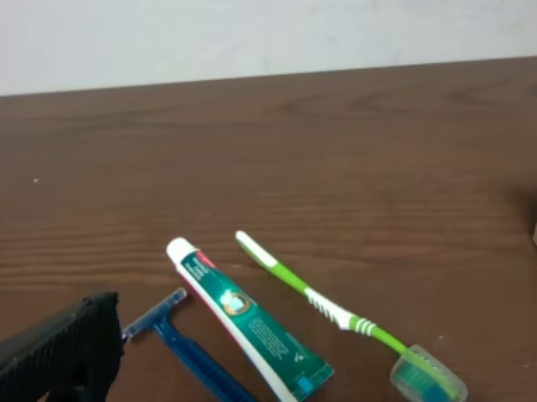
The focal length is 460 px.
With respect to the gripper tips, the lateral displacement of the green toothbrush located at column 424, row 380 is 5.1 centimetres to the right.
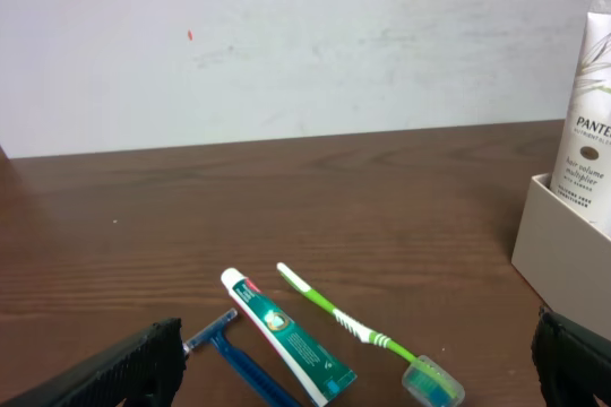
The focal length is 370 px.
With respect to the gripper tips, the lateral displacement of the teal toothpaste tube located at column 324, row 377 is 1.7 centimetres to the left.
